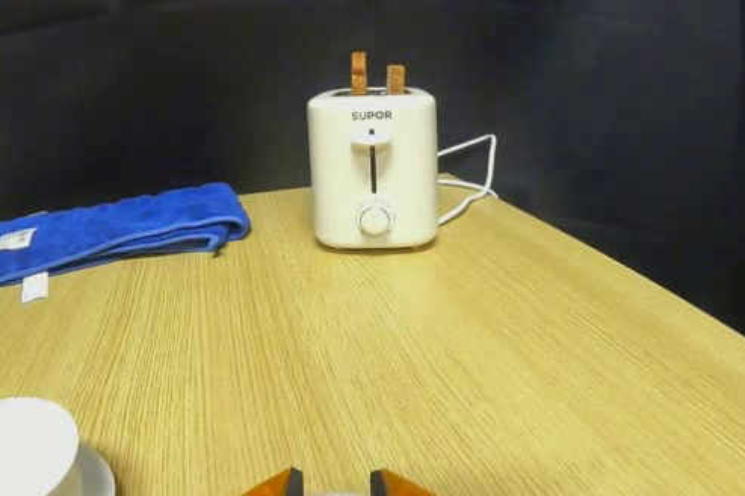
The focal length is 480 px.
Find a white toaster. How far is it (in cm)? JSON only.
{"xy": [369, 130], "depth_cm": 42.2}
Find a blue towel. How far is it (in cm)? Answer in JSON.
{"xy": [188, 218], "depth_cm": 51.8}
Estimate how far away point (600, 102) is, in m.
0.637
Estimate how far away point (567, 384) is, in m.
0.255
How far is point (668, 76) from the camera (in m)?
0.559
